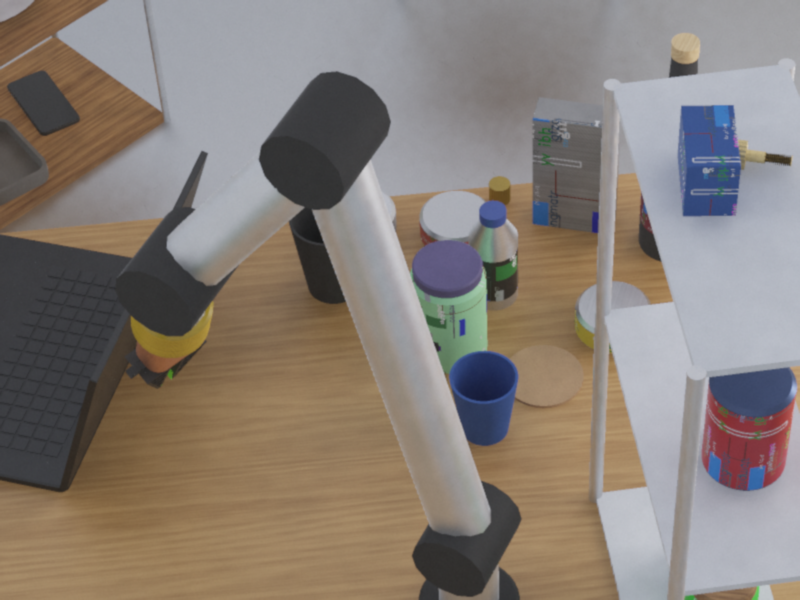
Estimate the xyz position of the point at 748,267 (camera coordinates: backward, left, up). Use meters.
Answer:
(-1.628, -0.270, 0.025)

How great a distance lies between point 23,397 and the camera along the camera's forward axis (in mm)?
2312

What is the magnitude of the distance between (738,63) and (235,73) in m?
0.854

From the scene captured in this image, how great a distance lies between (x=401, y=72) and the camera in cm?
357.7

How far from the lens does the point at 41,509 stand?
2223 mm

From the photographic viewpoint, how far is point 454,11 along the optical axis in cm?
367.9

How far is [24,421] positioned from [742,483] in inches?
33.29

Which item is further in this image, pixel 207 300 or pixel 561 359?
pixel 561 359

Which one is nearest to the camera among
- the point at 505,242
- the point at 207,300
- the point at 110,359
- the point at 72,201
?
the point at 207,300

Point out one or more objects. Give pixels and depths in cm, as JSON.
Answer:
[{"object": "jar", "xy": [452, 298], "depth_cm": 223.4}, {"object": "coaster", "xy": [547, 376], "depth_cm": 231.1}]

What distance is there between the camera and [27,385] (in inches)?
91.47

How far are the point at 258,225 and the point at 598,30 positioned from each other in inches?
78.64

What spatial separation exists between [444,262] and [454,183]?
1151mm

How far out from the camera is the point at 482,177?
3396 millimetres

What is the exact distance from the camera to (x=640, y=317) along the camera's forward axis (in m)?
1.978

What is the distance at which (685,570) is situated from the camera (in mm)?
1737

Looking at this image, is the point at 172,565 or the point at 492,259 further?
the point at 492,259

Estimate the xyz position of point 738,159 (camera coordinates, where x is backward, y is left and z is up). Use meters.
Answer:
(-1.630, -0.262, 0.109)
